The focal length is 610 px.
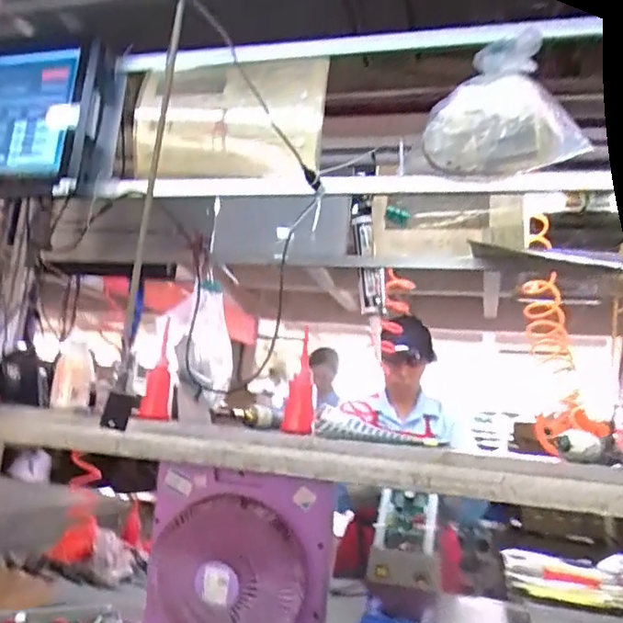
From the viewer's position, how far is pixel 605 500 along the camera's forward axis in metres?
0.78

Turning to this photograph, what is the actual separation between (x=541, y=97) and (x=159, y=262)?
0.91 metres

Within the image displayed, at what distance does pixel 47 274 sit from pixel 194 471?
71.2 centimetres

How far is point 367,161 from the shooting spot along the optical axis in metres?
1.41

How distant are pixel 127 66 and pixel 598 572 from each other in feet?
6.54

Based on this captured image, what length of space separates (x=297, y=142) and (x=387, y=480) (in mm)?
551

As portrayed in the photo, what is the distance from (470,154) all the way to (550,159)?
0.394ft

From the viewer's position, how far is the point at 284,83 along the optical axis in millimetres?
1071

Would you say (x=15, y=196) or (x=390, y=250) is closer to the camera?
(x=15, y=196)

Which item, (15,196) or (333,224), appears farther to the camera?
(333,224)

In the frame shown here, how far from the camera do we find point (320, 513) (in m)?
1.02

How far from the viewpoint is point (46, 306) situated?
60.52 inches

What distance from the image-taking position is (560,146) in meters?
0.88

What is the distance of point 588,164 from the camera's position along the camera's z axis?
35.35 inches

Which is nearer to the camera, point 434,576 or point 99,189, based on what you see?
point 99,189

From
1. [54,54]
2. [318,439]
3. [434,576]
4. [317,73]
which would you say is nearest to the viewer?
[318,439]

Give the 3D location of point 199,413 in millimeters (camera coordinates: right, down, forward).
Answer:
(-234, 213, 1278)

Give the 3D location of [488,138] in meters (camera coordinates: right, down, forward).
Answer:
(0.248, -0.243, 0.854)

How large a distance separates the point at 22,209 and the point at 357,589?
3.871 feet

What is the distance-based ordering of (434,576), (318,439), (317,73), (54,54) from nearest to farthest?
1. (318,439)
2. (317,73)
3. (54,54)
4. (434,576)

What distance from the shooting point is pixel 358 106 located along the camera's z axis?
1620 mm

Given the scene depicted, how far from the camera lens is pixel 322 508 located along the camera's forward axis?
1.01m

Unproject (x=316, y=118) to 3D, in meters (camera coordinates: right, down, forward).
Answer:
(0.008, -0.315, 0.997)
